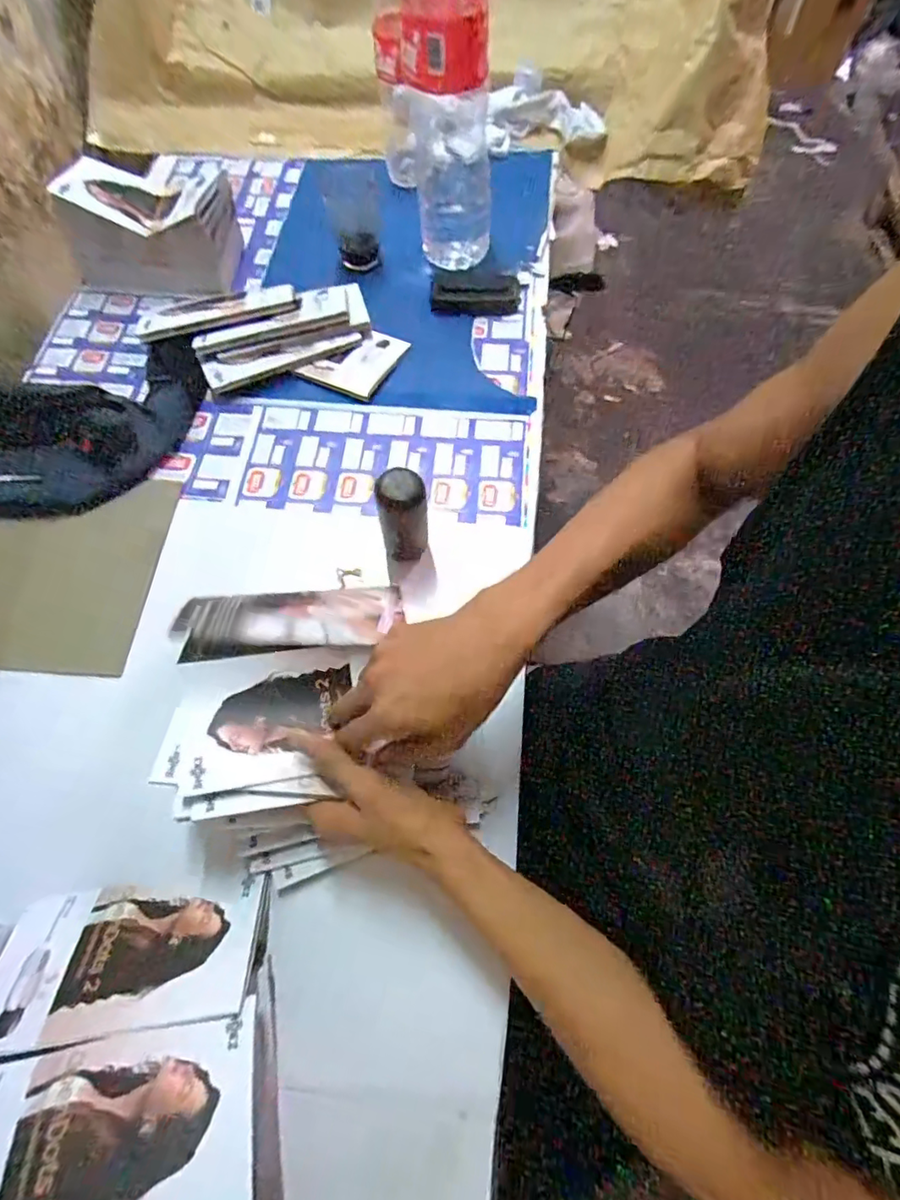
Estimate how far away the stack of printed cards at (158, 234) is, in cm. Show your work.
Opposite edges: (59, 222), (239, 224)
Physical size ≈ 21.8 cm
Size in the image = √((239 - 59)² + (224 - 222)²) = 180 px
Focal length ≈ 560 px
Depth = focal length · physical size / size in the image = 560 · 21.8 / 180 = 67.8 cm
